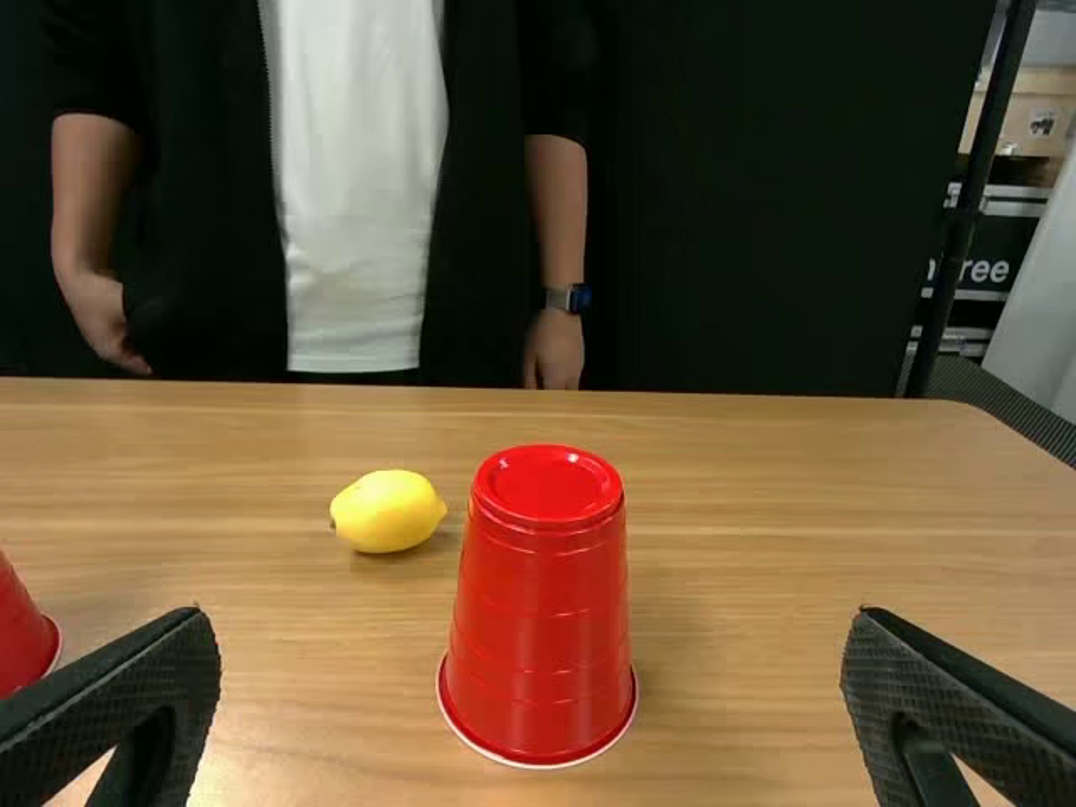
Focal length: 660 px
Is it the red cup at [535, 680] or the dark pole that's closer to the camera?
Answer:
The red cup is nearer.
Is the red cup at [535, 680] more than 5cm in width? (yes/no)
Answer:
yes
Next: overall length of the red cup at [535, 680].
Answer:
Roughly 14cm at its longest.
